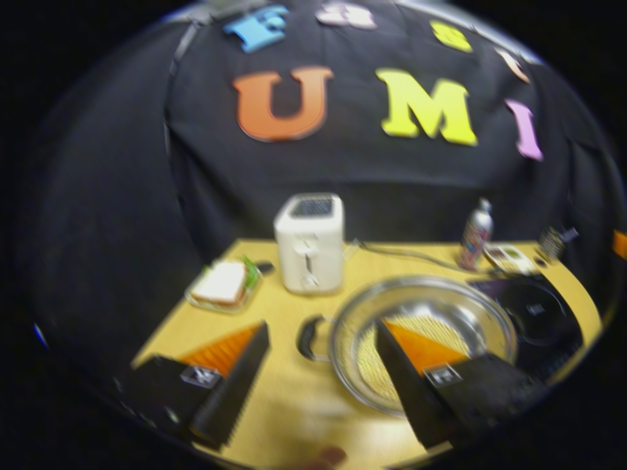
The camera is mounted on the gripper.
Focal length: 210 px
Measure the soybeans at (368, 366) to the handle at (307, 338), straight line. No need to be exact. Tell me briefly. approx 10 cm
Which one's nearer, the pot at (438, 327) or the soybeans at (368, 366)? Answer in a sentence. That's the soybeans.
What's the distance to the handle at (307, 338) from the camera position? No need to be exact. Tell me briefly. Depth: 22 cm.
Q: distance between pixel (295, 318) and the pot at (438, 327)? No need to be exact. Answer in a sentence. That's roughly 24 cm.
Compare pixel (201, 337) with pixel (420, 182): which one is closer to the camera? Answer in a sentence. The closer one is pixel (201, 337).
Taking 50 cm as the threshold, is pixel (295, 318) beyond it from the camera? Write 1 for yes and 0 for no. 0
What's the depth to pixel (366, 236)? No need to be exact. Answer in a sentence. It's roughly 67 cm from the lens.
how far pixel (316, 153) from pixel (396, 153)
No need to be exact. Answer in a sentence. I get 24 cm.
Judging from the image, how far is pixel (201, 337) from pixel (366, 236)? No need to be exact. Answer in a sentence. It comes to 57 cm.
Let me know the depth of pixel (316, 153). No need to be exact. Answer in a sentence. It's 56 cm away.
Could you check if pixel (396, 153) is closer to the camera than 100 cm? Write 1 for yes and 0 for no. 1
